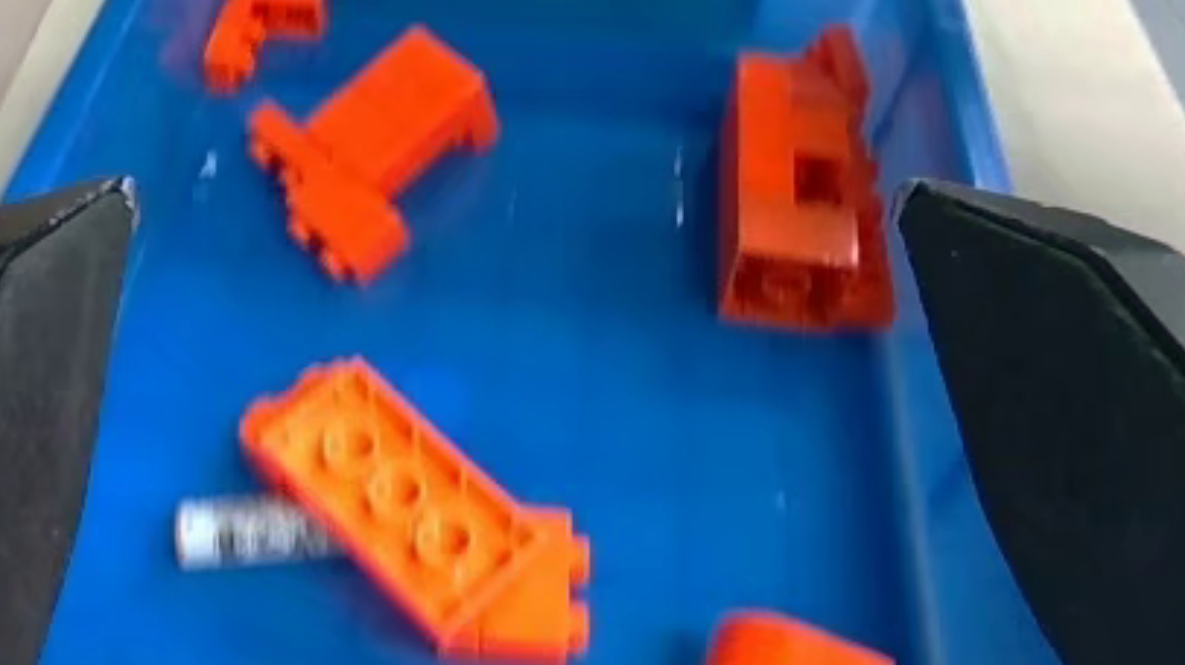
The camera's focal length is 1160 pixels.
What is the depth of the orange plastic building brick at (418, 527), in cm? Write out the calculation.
Actual size: about 3.0 cm
Opposite edges: (369, 577), (477, 469)
Apparent size = sqrt((477 - 369)^2 + (577 - 469)^2) = 153 px
Distance from the camera = focal length * actual size / apparent size = 1160 * 3.0 / 153 = 22.7 cm
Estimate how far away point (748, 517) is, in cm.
25.4
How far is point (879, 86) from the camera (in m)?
0.31
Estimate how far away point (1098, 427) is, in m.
0.07
